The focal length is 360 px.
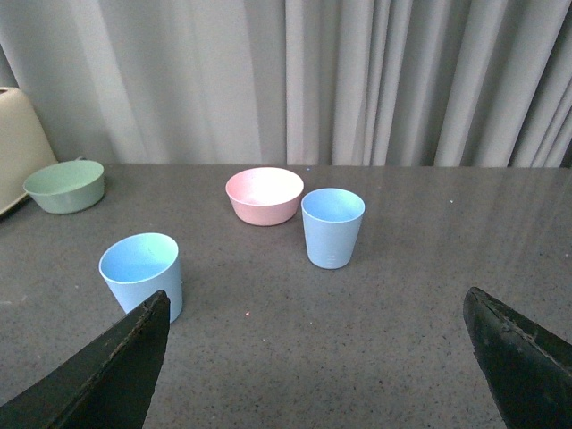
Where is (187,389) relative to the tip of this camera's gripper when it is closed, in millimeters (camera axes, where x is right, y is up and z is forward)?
(-98, -133, 222)

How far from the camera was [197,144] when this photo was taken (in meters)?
0.72

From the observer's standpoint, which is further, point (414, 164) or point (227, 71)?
point (414, 164)

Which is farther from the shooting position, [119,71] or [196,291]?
[119,71]

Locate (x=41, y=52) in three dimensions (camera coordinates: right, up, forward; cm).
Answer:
(-44.1, 30.0, 63.5)

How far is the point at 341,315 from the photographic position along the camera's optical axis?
1.291 ft

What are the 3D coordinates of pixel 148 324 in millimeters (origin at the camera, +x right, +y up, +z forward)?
(-33, -25, 85)

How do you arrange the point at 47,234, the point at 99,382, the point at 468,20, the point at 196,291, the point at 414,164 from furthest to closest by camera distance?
the point at 414,164 > the point at 468,20 > the point at 47,234 > the point at 196,291 > the point at 99,382

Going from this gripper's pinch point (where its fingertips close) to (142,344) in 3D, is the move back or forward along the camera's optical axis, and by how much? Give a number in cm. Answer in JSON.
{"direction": "back", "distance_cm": 1.8}

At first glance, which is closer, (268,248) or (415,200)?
(268,248)

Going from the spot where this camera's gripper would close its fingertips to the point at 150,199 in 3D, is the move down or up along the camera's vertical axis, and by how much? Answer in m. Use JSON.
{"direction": "up", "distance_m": 0.055}

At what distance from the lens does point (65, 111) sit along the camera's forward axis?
703 millimetres

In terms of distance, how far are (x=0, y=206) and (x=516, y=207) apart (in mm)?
845

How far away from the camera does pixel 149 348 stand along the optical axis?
0.281 feet

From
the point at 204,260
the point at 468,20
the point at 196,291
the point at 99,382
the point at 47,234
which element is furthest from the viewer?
the point at 468,20

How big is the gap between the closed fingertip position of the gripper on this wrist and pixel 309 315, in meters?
0.31

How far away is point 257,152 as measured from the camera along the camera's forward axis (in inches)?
28.00

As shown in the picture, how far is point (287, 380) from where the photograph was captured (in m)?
0.33

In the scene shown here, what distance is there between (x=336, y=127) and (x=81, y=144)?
0.53m

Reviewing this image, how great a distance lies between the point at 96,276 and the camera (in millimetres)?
451

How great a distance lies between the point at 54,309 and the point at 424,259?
0.46m

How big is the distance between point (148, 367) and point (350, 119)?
2.043 ft

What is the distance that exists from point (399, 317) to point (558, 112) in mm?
517

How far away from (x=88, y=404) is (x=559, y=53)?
759 millimetres

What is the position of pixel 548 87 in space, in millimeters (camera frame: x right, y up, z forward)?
(446, 224, 600)

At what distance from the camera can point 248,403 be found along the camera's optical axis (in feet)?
1.02

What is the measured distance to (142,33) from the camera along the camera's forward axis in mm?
604
